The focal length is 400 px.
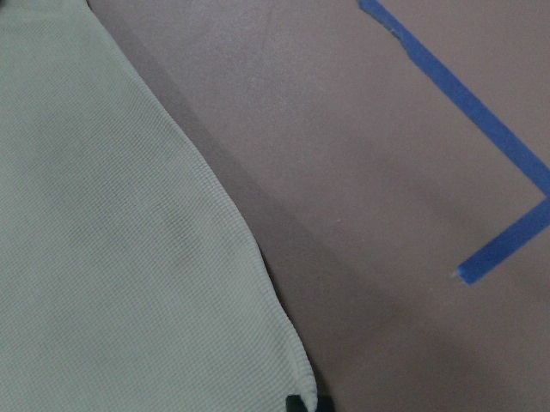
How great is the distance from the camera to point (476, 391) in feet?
0.57

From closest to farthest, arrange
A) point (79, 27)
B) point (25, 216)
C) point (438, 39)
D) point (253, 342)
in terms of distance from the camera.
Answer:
point (253, 342)
point (438, 39)
point (25, 216)
point (79, 27)

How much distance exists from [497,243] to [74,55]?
26.2 centimetres

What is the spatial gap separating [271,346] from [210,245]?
2.30 inches

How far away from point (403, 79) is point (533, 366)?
14.8 centimetres

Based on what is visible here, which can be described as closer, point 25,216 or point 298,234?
point 298,234

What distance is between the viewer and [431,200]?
0.19 meters

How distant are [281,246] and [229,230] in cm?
2.7

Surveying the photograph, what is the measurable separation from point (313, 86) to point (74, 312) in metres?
0.18

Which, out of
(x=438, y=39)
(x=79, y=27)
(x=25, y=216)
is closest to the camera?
(x=438, y=39)

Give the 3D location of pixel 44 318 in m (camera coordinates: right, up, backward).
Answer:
(-0.124, -0.061, -0.213)

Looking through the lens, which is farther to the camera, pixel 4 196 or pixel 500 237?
pixel 4 196

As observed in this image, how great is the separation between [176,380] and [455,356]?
129 millimetres

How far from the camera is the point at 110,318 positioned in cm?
20.5

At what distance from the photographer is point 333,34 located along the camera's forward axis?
0.22 m

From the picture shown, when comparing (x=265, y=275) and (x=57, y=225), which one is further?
(x=57, y=225)

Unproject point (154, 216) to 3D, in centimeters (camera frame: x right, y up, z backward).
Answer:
(-6.6, -0.7, -21.5)

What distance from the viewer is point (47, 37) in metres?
0.26

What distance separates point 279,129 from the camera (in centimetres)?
21.4

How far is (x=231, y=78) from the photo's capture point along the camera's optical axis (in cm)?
22.6

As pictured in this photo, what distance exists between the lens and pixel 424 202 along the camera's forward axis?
19.3 cm

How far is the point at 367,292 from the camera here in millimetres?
190

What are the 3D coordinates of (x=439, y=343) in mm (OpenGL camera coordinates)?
(74, -63, -180)
